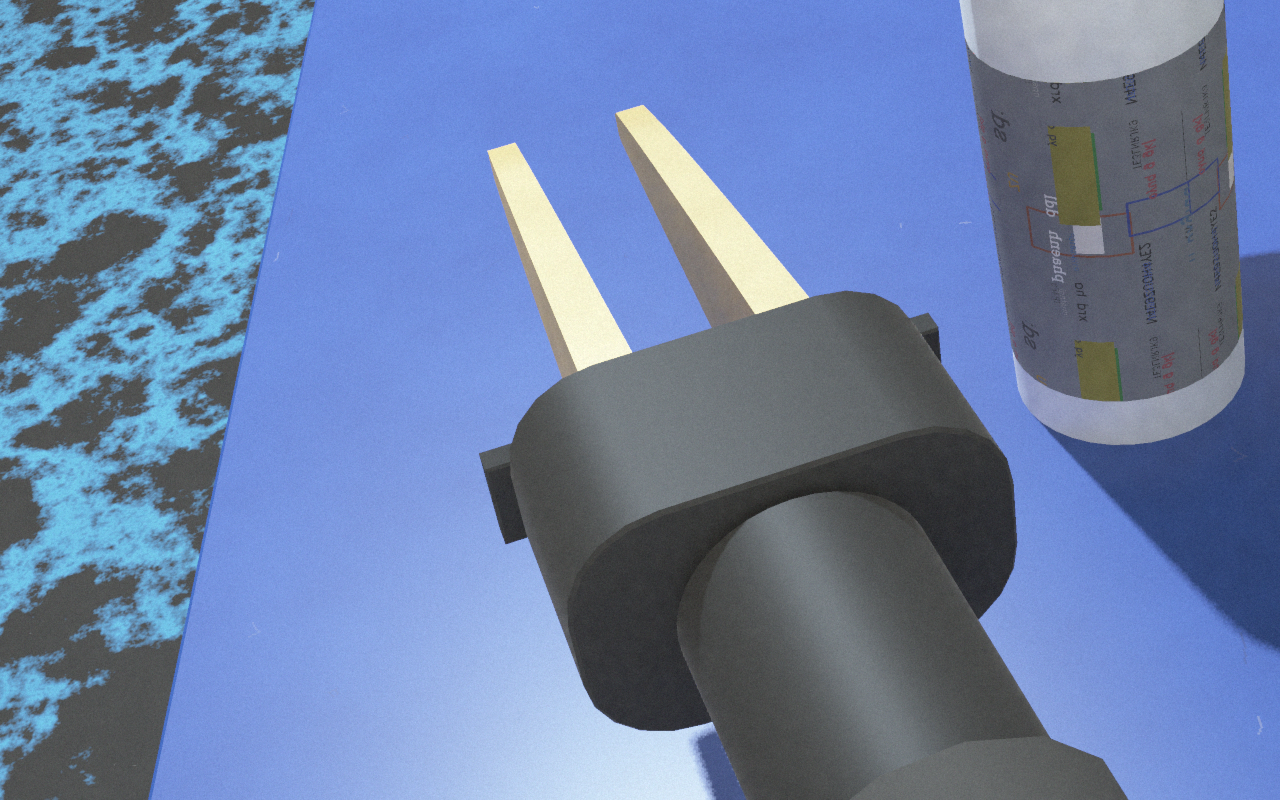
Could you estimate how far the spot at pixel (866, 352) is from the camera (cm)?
~36.1cm

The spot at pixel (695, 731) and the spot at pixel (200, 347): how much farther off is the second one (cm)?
~142.0cm

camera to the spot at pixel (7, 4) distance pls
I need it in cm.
~257.0cm

